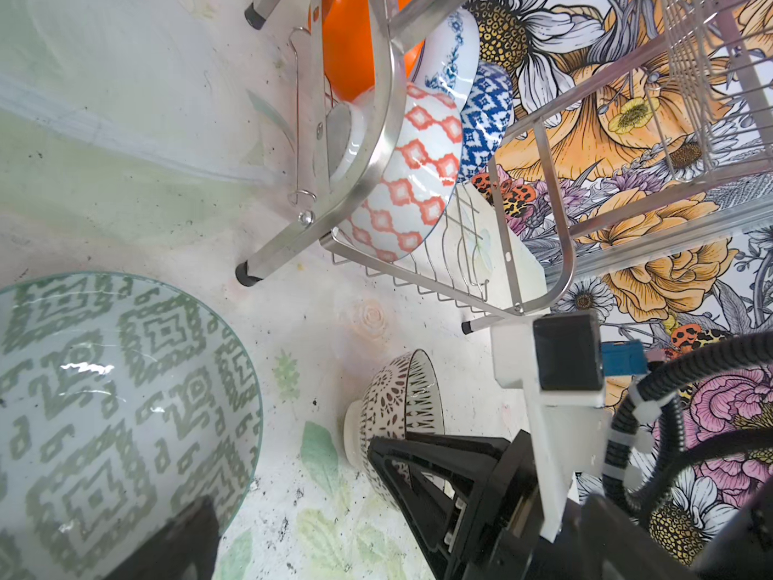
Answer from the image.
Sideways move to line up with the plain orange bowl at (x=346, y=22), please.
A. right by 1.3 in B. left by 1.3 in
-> B
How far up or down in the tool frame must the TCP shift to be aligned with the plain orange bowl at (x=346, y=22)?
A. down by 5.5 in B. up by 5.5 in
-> B
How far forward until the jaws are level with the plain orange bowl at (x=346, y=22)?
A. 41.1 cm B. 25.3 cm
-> B
